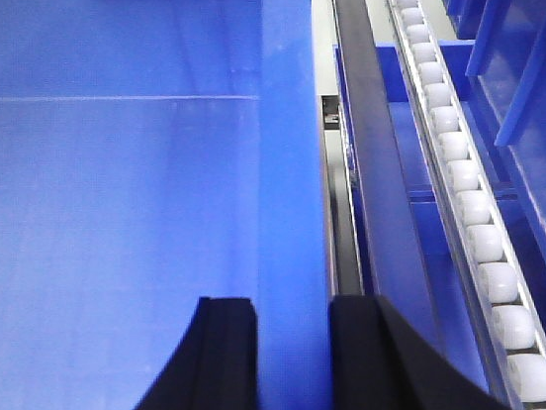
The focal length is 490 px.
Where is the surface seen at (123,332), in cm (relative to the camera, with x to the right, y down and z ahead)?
(-7.9, 6.7, 26.4)

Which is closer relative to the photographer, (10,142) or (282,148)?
(282,148)

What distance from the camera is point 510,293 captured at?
359mm

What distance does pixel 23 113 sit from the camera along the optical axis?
0.33 metres

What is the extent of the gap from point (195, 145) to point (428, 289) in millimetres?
175

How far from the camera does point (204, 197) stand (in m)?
0.30

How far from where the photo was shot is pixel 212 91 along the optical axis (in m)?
0.32

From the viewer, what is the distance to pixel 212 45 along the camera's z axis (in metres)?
0.29

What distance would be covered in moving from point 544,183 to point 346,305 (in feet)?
1.20

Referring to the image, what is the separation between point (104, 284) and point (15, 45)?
0.473 ft

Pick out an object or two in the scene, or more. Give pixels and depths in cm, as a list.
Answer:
- dark rail [362, 124]: 40.0 cm

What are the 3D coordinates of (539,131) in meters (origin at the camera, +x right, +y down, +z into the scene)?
(0.222, -0.062, 0.404)

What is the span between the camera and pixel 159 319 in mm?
265

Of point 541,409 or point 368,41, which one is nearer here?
point 541,409

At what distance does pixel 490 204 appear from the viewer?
40.6cm

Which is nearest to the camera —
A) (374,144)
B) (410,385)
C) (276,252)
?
(410,385)

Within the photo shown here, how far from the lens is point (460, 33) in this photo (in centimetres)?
66.3

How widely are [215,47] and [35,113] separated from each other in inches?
5.09
